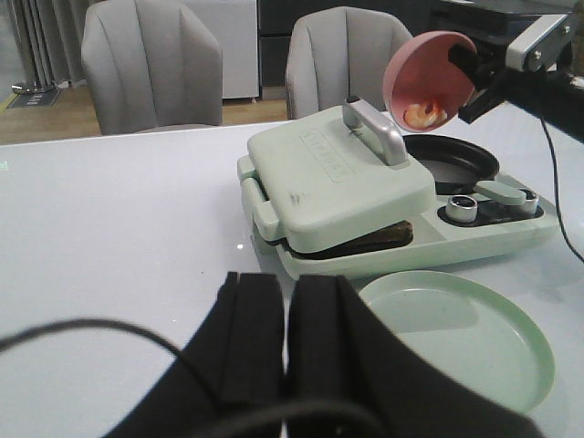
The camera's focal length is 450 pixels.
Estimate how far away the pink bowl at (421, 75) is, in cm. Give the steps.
Physical size ≈ 11.5 cm
Edges: (383, 79), (472, 83)
Size in pixels = √((472 - 383)² + (83 - 79)²) = 89 px
Distance = focal length · physical size / size in pixels = 450 · 11.5 / 89 = 58.1 cm
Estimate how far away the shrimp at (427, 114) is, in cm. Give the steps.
Physical size ≈ 5.7 cm
Edges: (404, 119), (444, 111)
Size in pixels = √((444 - 404)² + (119 - 111)²) = 41 px
Distance = focal length · physical size / size in pixels = 450 · 5.7 / 41 = 62.6 cm
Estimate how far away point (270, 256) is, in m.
0.55
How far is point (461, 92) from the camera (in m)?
0.59
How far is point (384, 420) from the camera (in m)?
0.06
